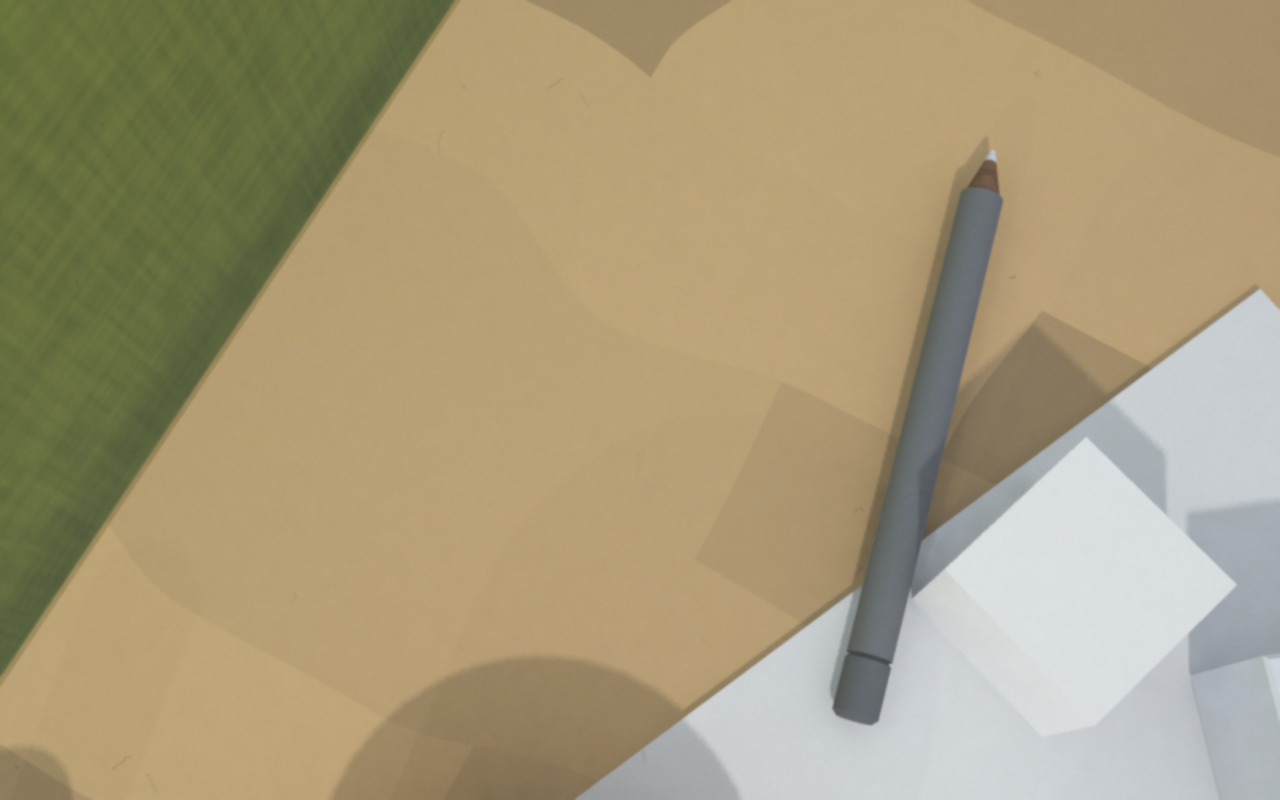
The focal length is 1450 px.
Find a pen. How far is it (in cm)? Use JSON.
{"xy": [919, 451], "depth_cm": 28.8}
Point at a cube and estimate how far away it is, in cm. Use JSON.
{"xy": [1074, 593], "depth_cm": 25.3}
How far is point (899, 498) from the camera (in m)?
0.29
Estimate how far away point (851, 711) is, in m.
0.28
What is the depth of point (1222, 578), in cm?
25.4
